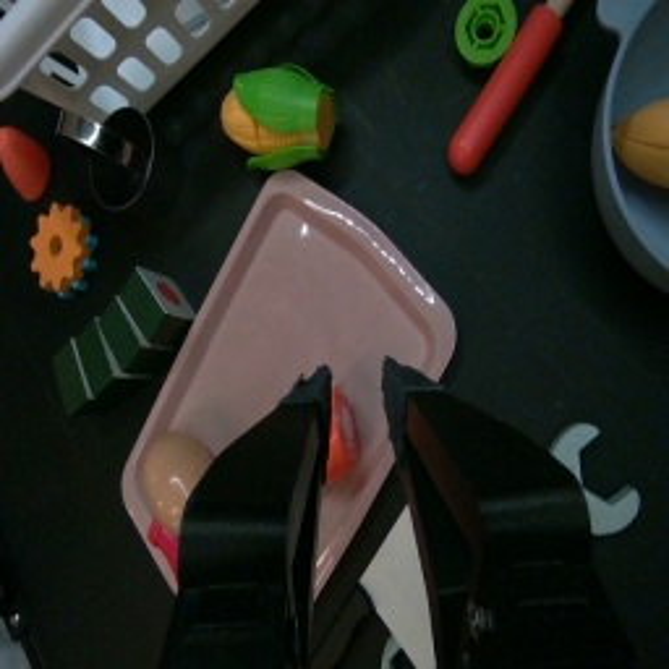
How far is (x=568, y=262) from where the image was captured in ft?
0.76

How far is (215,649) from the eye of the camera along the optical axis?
0.210 ft

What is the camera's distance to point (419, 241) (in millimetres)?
260

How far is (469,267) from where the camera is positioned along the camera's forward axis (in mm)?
249

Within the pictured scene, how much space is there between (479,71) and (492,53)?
0.050 feet

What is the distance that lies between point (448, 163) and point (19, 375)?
39.2 cm

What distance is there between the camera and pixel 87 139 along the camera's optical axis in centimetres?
26.7

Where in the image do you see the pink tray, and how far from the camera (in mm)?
[288, 288], 287 mm

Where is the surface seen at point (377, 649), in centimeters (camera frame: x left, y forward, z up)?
(-2.5, 24.9, -14.5)

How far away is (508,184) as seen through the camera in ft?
0.80

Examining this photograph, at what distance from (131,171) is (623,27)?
11.88 inches

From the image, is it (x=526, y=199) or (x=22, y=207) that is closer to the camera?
(x=526, y=199)

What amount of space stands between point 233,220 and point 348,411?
5.55 inches

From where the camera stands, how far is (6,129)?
352mm

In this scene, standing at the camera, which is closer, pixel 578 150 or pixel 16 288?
pixel 578 150

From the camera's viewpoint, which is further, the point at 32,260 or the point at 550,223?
the point at 32,260

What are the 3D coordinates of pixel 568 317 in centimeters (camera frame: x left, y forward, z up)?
(-13.0, 22.9, 0.6)

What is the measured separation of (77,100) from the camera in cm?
29.1
